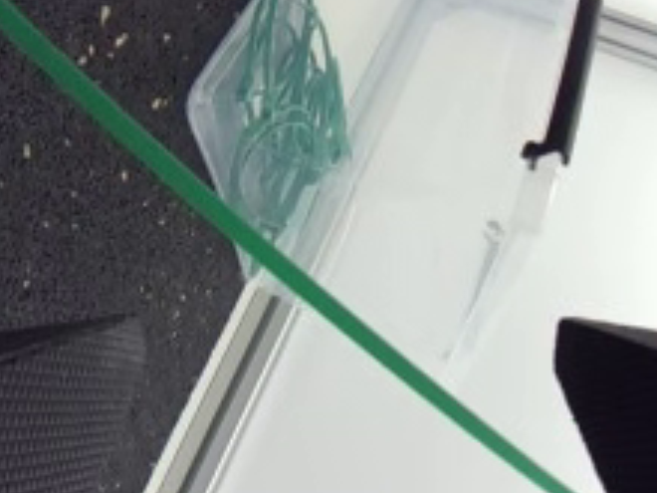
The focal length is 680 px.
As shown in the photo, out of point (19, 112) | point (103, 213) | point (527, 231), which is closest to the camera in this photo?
point (19, 112)

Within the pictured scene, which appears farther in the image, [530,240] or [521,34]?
[521,34]

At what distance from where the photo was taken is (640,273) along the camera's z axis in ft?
2.153

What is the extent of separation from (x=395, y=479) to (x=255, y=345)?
17.4 centimetres

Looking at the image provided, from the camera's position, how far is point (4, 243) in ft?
0.753

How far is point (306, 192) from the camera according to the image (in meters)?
0.346

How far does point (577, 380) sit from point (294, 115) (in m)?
0.234

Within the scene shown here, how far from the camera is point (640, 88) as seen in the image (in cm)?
76.5

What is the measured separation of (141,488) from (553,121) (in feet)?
1.219

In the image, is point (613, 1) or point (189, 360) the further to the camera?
point (613, 1)

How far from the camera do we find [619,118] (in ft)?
2.446

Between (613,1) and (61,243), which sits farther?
(613,1)

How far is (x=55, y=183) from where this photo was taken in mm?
247

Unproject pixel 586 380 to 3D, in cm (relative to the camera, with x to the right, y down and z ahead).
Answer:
(3.6, 2.0, 9.1)

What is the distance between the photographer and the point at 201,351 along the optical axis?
0.483 meters

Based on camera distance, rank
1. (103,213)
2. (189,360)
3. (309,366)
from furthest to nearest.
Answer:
(309,366), (189,360), (103,213)

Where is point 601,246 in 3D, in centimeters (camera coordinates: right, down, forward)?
(28.5, 0.5, 67.3)

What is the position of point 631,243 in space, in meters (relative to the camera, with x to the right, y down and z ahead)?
(0.321, 0.003, 0.673)

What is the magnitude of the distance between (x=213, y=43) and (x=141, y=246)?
11.0 centimetres

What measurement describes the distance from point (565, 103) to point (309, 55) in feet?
0.414

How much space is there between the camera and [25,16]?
0.194 metres

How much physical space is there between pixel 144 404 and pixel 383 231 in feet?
0.650

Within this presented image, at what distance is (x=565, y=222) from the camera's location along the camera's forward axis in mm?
687
